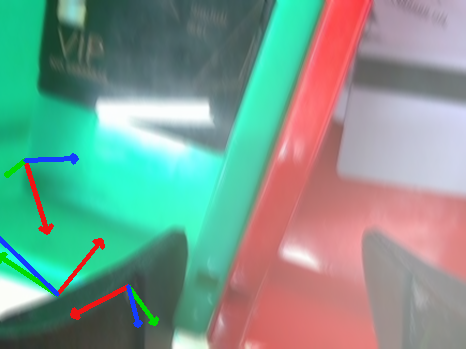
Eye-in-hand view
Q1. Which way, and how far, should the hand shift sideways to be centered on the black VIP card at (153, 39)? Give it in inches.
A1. Left: 1.9 inches

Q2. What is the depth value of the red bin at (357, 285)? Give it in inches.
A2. 7.6 inches

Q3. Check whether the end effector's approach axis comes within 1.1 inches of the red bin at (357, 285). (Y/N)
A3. N

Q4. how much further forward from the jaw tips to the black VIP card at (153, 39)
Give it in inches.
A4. 2.8 inches

